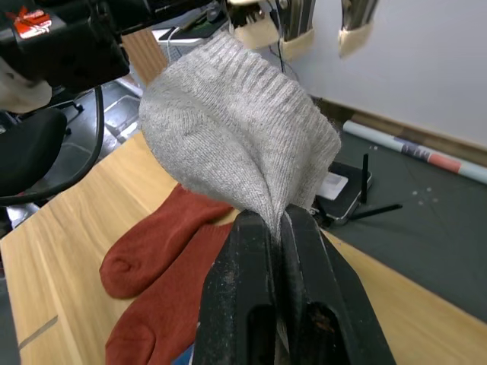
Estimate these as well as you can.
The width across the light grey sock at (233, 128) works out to 5.6 cm.
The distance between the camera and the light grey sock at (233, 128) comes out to 11.0 cm.
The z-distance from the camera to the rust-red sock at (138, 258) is 32.5 cm.
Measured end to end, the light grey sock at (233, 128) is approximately 8.0 cm.
